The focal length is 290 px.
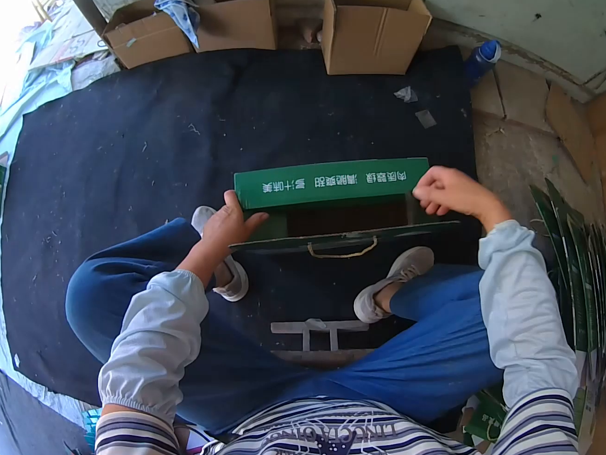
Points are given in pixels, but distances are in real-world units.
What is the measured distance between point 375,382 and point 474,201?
11.68 inches

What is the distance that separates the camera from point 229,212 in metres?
0.445

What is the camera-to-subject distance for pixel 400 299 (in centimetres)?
56.2

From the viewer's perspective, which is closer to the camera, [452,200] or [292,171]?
[452,200]

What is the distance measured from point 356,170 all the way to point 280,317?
1.386 feet

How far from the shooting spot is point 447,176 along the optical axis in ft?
1.213

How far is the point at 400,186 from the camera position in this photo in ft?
1.544

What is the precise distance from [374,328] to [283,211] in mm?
402

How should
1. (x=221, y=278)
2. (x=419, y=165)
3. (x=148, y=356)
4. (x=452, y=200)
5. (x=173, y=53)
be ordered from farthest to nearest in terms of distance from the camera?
(x=173, y=53)
(x=221, y=278)
(x=419, y=165)
(x=452, y=200)
(x=148, y=356)

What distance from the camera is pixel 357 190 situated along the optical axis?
1.558ft

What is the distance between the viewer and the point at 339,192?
477 millimetres

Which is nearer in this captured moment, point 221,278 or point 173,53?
point 221,278

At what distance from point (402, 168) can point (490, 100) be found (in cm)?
60.3

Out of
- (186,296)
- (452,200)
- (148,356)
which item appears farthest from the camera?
(452,200)

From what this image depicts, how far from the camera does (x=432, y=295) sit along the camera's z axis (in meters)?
0.454

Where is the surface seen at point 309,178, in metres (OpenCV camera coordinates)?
(0.010, -0.082, 0.477)

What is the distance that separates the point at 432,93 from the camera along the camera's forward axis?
73.2cm

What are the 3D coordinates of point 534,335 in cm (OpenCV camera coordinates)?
(26.1, 12.3, 22.8)

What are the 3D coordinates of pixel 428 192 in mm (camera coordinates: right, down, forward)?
(179, -51, 379)

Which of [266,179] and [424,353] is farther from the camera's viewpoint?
[266,179]

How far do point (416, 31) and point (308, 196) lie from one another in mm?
571

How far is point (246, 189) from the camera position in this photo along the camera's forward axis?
1.576 feet

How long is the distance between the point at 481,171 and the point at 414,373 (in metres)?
0.695
